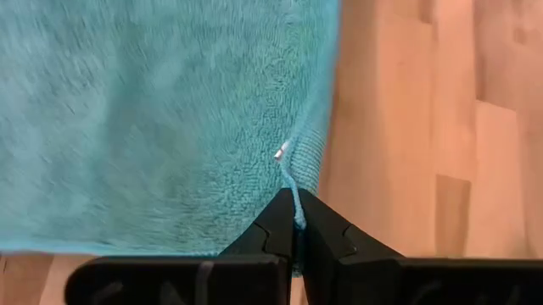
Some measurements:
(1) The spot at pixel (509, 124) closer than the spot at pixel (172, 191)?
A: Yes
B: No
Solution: B
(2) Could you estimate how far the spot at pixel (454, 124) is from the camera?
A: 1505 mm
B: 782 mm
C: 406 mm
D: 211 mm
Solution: D
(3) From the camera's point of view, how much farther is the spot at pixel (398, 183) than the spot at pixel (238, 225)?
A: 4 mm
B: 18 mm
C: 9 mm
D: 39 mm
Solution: D
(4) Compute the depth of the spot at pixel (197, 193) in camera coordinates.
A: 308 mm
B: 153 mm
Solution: B
